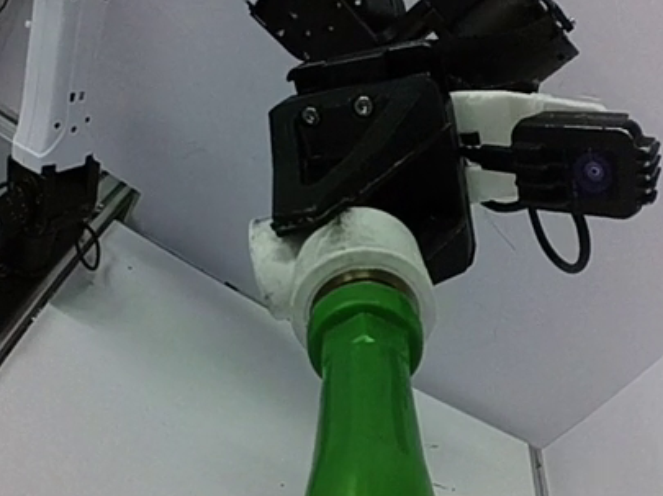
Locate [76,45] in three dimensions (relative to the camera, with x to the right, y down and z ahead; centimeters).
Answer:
(-20.5, -16.0, 40.0)

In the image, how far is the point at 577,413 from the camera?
0.812m

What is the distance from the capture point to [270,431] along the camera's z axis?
597 millimetres

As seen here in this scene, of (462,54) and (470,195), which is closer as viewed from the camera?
(470,195)

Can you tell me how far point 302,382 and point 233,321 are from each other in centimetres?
11.3

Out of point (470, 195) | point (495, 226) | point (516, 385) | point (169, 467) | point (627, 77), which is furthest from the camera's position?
point (516, 385)

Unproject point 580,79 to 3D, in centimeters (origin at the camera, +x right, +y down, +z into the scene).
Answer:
(26.8, -18.4, 55.3)

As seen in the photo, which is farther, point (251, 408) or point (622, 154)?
point (251, 408)

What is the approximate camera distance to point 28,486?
403mm

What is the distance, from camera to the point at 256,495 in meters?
0.525

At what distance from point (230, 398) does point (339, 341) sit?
513 mm

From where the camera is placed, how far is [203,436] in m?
0.546

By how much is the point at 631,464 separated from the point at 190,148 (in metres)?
0.732

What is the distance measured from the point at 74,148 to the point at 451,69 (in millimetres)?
339

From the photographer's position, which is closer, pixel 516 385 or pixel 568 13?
pixel 568 13

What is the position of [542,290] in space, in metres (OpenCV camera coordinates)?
(0.275, 0.056, 0.700)

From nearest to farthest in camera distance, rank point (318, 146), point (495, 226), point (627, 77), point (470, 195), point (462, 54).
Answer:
point (318, 146), point (470, 195), point (462, 54), point (627, 77), point (495, 226)

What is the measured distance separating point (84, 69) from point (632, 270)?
0.673 m

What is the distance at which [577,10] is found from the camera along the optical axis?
0.514 meters

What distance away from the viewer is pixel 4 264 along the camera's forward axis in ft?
1.681

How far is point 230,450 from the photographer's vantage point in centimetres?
54.7

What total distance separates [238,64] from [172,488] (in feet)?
1.462

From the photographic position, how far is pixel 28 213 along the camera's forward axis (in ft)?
1.497
